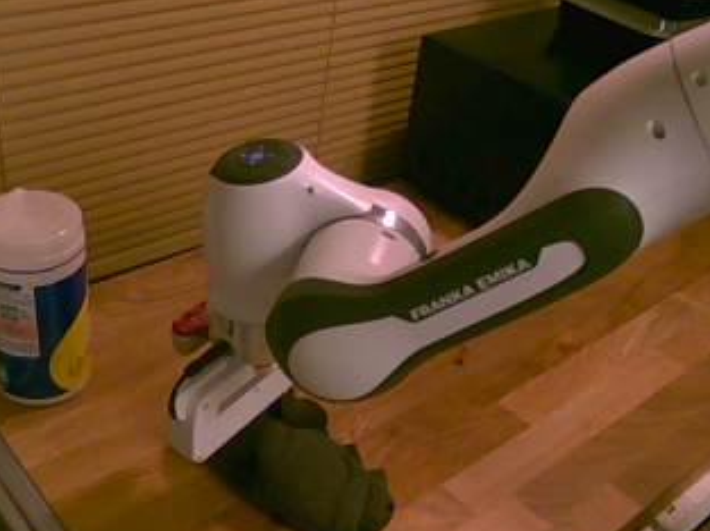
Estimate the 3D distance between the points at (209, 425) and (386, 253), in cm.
22.2
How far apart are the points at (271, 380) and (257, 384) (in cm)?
1.8
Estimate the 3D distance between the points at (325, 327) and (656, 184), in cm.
22.0
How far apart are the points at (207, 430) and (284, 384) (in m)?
0.10
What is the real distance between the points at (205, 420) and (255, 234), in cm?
17.2
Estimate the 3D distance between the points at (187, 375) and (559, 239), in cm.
31.6
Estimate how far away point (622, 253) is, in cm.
54.5
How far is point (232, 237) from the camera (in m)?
0.67
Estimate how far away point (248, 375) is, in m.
0.76
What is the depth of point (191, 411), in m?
0.73
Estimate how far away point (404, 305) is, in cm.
57.8
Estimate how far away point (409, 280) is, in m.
0.58
